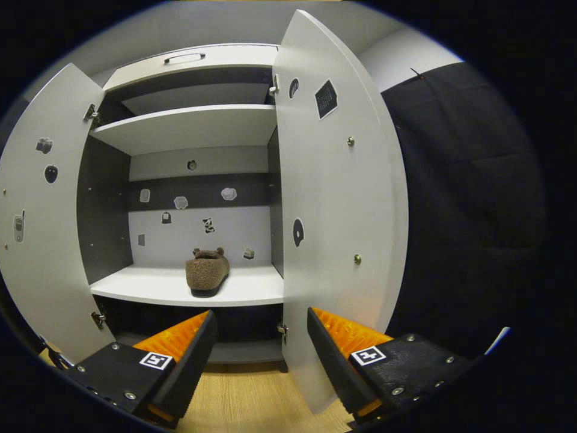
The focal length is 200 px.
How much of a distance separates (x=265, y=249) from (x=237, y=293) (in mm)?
277

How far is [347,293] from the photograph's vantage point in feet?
0.482

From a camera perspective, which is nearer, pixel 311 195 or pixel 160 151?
pixel 311 195

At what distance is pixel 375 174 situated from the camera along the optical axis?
0.379ft

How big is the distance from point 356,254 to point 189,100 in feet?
2.282

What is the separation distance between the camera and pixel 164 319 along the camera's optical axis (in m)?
0.450

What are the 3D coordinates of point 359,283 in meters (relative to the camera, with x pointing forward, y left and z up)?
(0.132, -0.056, -0.057)

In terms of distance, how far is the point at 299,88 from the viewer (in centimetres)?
21.2

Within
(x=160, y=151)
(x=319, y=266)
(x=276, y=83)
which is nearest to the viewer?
(x=319, y=266)

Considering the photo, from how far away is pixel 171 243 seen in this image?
1.828 feet

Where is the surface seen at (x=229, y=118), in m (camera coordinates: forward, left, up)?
(0.401, 0.134, 0.279)

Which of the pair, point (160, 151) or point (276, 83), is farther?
point (160, 151)

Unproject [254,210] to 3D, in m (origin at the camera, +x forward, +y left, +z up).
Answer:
(0.634, 0.113, 0.022)

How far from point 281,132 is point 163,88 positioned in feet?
1.449

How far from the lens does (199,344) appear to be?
0.289 ft

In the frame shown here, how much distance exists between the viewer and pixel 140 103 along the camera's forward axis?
38.7 cm

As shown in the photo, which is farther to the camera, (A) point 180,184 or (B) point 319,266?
(A) point 180,184

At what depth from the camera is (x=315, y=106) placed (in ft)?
0.586

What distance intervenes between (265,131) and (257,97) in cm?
18.7

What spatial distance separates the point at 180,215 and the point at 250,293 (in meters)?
0.387

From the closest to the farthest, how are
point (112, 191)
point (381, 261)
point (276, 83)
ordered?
point (381, 261) → point (276, 83) → point (112, 191)

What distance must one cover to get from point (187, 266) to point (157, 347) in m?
0.316

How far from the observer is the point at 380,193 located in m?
0.113
